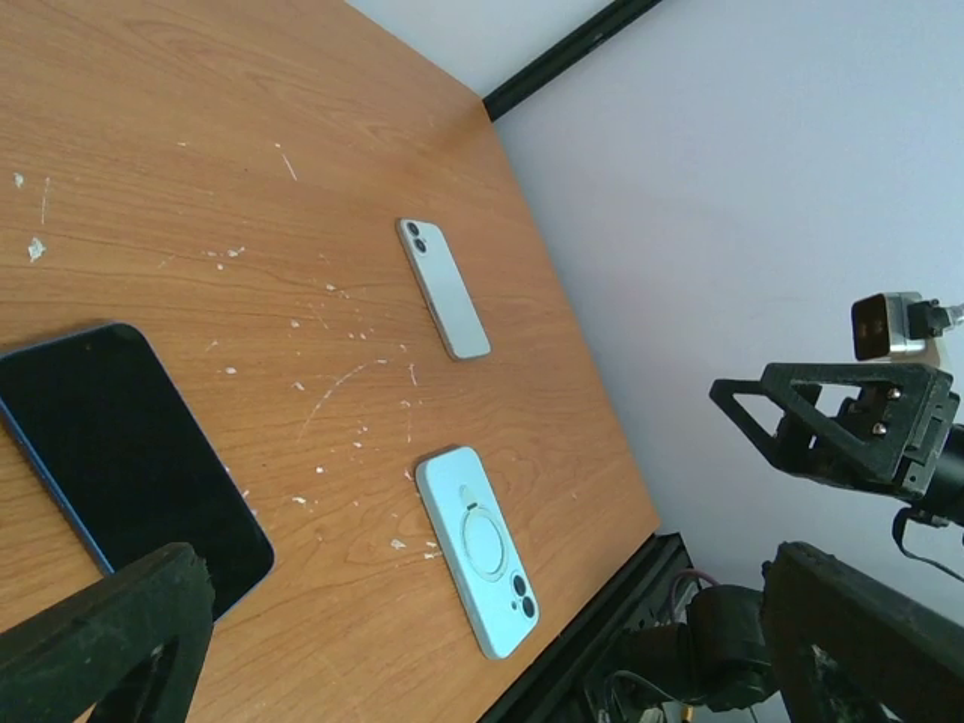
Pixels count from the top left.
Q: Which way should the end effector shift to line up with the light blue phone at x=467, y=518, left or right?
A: Looks like left.
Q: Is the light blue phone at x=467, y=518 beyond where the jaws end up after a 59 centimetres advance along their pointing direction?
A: No
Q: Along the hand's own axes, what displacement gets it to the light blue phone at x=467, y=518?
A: Move 1.2 centimetres to the left, 22.0 centimetres down and 28.2 centimetres forward.
